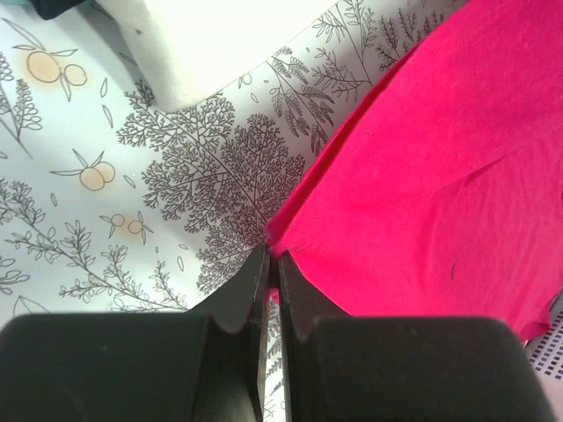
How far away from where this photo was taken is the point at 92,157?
0.152 meters

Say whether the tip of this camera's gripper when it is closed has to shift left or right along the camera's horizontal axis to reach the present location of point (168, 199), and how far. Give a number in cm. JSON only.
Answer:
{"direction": "left", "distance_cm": 5.3}

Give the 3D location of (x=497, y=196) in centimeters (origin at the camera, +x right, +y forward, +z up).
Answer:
(24.9, 38.1, 2.0)

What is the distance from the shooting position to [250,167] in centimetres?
19.9

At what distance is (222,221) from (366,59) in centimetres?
14.5

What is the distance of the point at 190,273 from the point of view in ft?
0.637

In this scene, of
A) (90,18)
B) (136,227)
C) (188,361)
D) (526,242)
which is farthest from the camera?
(526,242)

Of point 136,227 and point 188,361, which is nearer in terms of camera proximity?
point 188,361

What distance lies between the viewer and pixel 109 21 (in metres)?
0.143

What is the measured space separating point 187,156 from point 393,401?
0.538 ft

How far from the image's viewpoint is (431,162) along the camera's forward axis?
0.876 ft

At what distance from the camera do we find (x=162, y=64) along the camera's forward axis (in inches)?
5.30

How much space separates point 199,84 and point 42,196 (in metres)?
0.082

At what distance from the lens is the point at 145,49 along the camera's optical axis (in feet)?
0.426

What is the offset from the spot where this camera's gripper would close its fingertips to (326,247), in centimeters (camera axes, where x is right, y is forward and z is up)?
(3.3, 6.4, -0.3)

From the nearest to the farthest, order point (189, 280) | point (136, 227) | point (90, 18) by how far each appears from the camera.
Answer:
point (90, 18) → point (136, 227) → point (189, 280)

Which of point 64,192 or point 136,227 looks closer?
point 64,192

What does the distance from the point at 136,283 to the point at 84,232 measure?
1.48 inches

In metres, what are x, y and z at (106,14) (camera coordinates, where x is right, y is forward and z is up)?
(-0.070, 0.141, 0.083)

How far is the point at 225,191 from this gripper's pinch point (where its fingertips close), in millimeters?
60

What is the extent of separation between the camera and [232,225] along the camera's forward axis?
0.202 metres

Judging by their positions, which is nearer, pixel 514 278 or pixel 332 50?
pixel 332 50

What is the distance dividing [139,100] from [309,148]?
0.346 ft

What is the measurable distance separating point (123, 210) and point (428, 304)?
31.6 centimetres

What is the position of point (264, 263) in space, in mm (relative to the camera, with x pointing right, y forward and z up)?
(-4, 125, -18)

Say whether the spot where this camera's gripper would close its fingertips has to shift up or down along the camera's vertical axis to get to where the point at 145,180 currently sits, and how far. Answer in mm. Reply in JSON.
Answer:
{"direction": "up", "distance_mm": 34}

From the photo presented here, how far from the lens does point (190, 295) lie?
198 millimetres
